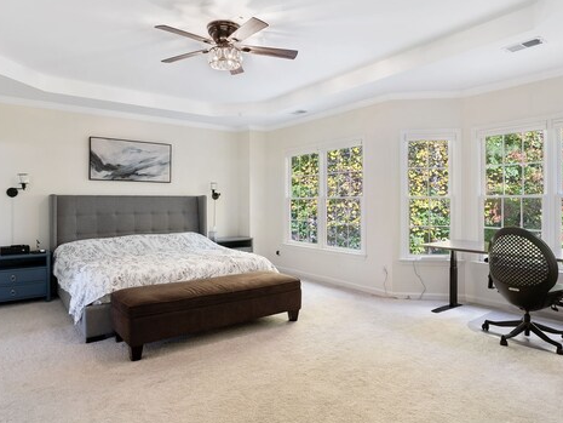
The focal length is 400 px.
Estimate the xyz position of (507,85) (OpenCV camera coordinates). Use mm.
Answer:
(2592, -1448, 4570)

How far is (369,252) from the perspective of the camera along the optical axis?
5505 mm

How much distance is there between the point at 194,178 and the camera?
663 centimetres

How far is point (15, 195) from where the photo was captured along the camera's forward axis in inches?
200

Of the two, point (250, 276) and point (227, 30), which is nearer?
point (227, 30)

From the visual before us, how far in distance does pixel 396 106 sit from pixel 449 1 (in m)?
2.10

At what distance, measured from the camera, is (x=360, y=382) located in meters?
2.89

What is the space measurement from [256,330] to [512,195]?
3272mm

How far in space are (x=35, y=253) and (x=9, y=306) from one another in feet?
2.13

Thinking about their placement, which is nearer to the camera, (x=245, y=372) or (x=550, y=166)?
(x=245, y=372)

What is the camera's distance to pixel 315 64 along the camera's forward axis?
4.51 meters

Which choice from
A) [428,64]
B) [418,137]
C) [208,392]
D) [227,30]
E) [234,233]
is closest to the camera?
[208,392]

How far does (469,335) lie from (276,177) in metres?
4.06

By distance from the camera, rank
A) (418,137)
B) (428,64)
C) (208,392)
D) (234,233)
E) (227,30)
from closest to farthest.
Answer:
(208,392) → (227,30) → (428,64) → (418,137) → (234,233)

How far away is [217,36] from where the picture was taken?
10.8ft

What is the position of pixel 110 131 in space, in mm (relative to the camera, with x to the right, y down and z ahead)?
(-2502, -1176, 5789)

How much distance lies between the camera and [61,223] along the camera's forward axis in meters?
5.25

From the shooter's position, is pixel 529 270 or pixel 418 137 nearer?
pixel 529 270

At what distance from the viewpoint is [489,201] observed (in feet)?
16.0

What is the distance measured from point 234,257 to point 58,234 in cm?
245

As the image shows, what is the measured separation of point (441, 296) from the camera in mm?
5133

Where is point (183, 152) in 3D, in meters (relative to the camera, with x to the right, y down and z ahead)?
(-1.61, -0.98, 6.49)

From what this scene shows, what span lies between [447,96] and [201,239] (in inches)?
151
